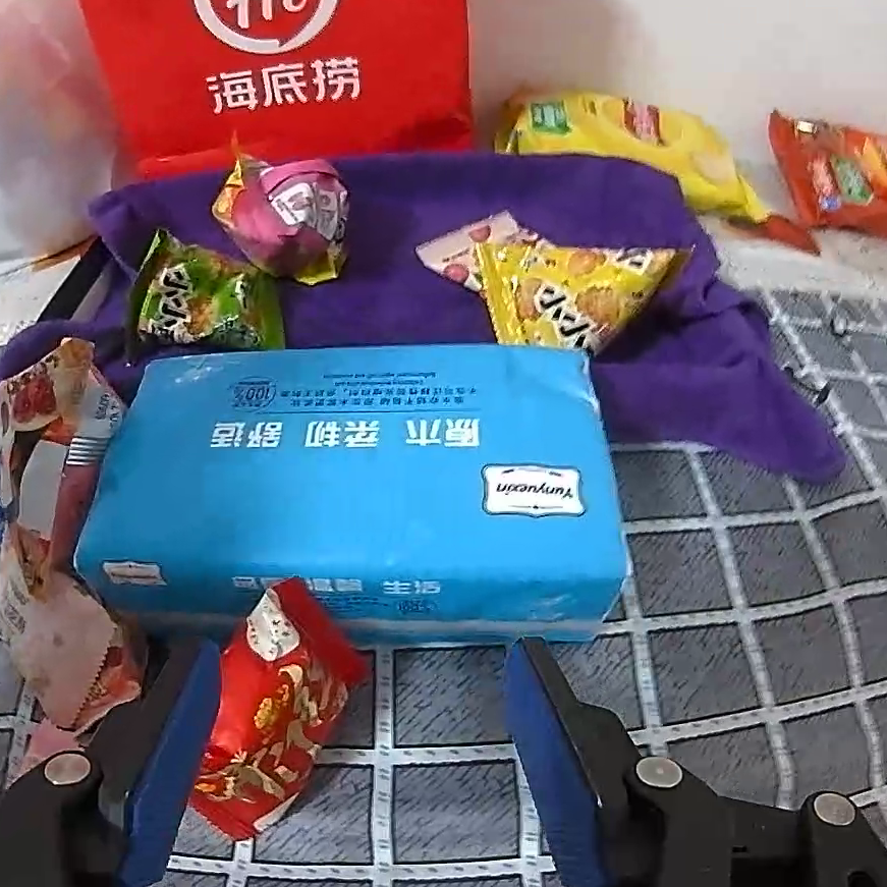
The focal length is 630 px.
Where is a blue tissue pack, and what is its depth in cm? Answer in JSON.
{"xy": [437, 491], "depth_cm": 16.4}
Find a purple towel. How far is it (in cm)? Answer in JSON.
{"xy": [691, 372], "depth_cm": 21.0}
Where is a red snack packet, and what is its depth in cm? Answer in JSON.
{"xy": [289, 670], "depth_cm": 15.6}
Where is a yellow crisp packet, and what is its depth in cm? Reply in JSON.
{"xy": [578, 298], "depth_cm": 22.9}
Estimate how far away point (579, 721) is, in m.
0.086
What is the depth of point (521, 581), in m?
0.154
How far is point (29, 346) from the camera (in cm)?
26.4
